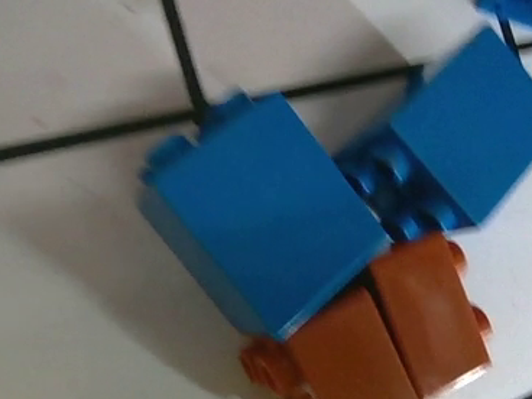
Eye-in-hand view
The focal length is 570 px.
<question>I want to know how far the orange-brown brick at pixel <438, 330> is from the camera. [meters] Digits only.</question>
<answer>0.119</answer>
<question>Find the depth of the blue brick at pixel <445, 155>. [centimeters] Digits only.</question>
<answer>12.5</answer>
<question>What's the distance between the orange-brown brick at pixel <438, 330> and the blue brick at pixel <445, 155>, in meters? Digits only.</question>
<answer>0.038</answer>
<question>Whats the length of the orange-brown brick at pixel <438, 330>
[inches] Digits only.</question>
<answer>1.2</answer>
